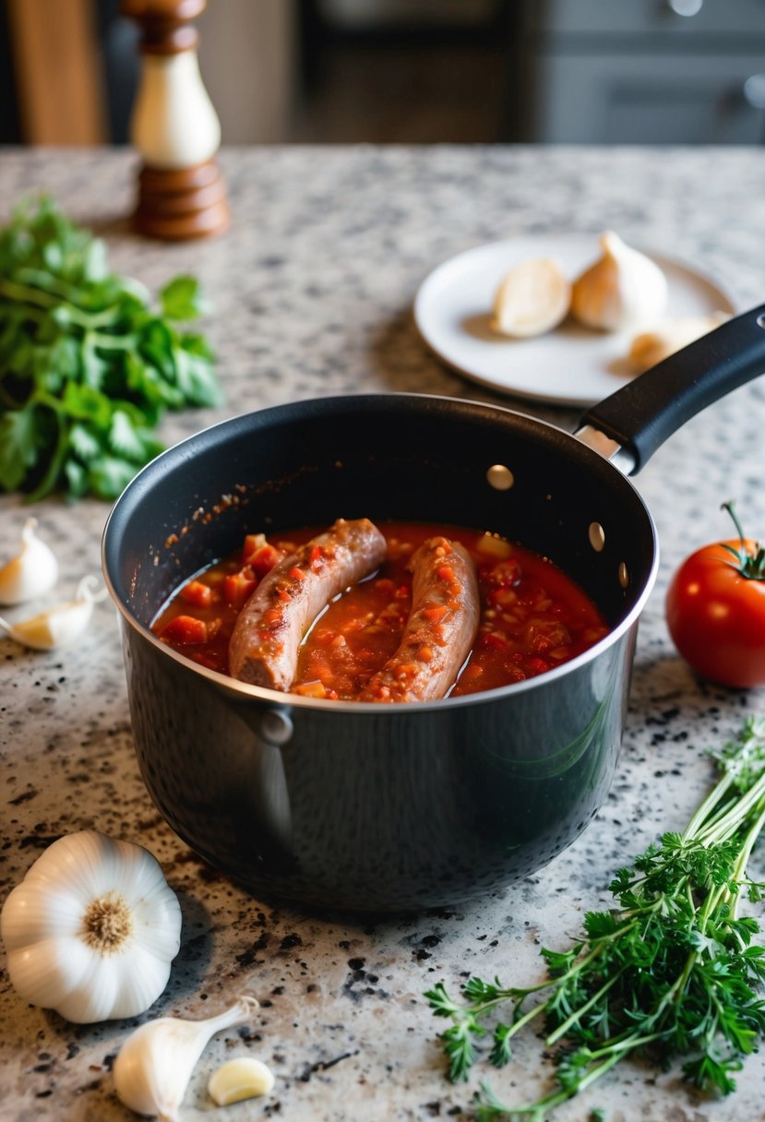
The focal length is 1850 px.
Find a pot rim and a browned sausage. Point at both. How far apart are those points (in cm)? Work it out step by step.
Pot rim: pixel (375, 707), depth ≈ 53.3 cm
Browned sausage: pixel (298, 599), depth ≈ 65.0 cm
Difference in the image plane ≈ 4.0 cm
Depth difference = 65.0 - 53.3 = 11.7 cm
Total distance = √(difference in the image plane² + depth difference²) = √(4.0² + 11.7²) = 12.4 cm
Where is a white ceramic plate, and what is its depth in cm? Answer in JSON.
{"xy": [555, 351], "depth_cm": 91.6}
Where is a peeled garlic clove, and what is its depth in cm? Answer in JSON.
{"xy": [670, 339], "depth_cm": 87.9}
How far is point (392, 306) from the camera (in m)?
0.978
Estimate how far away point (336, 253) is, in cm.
103.9
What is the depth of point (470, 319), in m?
0.944
